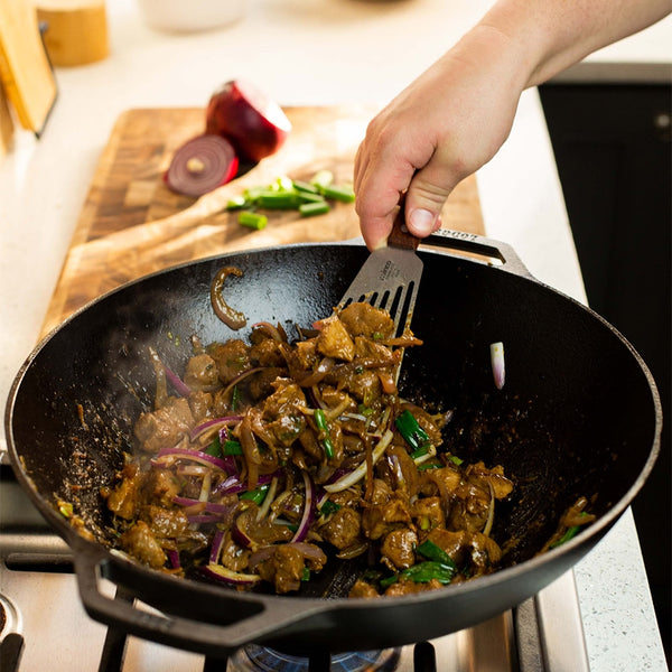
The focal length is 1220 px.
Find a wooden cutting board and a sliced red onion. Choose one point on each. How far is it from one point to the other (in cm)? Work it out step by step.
Wooden cutting board: pixel (203, 226), depth ≈ 99.8 cm
Sliced red onion: pixel (188, 456), depth ≈ 72.9 cm
Offset in the image plane ≈ 16.3 cm
Depth offset = 99.8 − 72.9 = 26.9 cm
Straight-line distance = √(offset in the image plane² + depth offset²) = √(16.3² + 26.9²) = 31.5 cm
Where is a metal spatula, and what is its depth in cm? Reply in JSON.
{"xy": [390, 277], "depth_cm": 76.2}
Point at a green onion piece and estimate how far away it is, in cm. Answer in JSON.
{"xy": [430, 572], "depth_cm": 67.3}
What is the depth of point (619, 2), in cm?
80.2
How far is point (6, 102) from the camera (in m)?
1.07
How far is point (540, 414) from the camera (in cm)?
74.5
